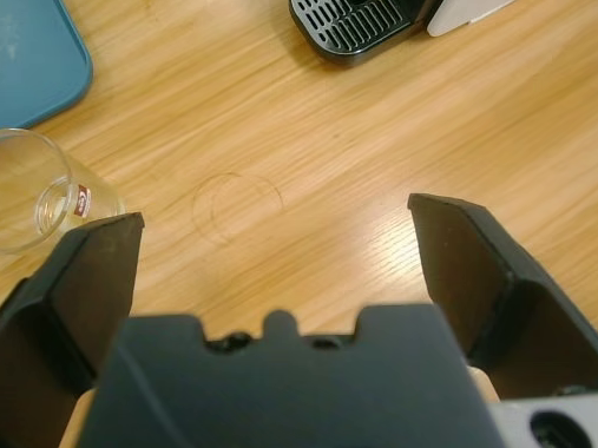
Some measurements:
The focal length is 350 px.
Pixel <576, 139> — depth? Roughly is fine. 31 cm.
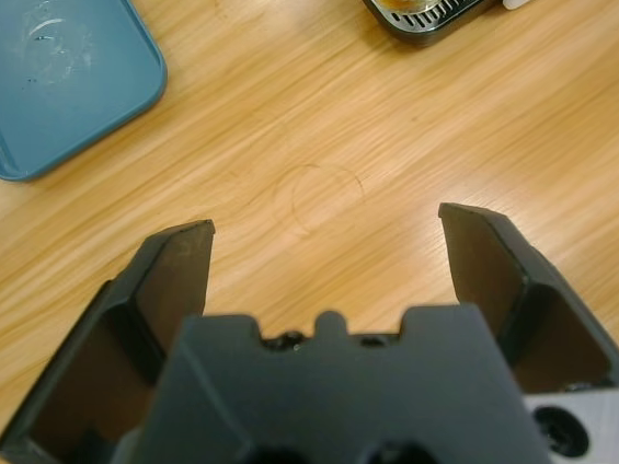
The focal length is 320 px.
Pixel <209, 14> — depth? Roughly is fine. 29 cm.
